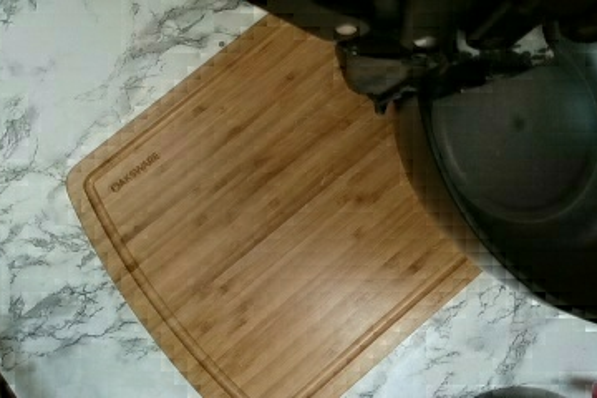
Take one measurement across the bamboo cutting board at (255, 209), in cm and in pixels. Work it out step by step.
Actual size ≈ 29.7 cm
Edge pixels: (166, 96), (376, 362)
Apparent size = √((376 - 166)² + (362 - 96)²) = 339 px
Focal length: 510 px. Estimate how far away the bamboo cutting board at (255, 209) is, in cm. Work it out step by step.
Depth = focal length · actual size / apparent size = 510 · 29.7 / 339 = 44.7 cm
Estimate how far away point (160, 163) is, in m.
0.456
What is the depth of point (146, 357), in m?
0.434
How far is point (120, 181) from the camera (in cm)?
45.8
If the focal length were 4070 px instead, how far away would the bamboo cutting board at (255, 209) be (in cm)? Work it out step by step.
Depth = focal length · actual size / apparent size = 4070 · 29.7 / 339 = 356.6 cm
